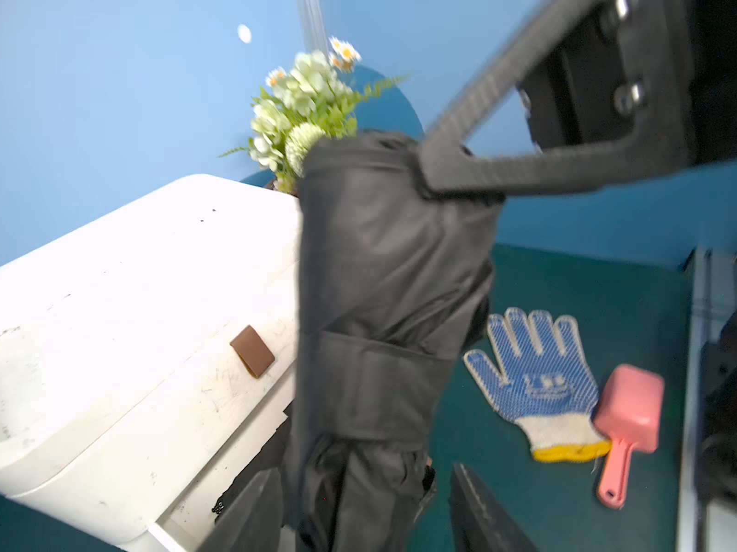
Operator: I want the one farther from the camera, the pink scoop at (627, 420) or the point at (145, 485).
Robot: The pink scoop at (627, 420).
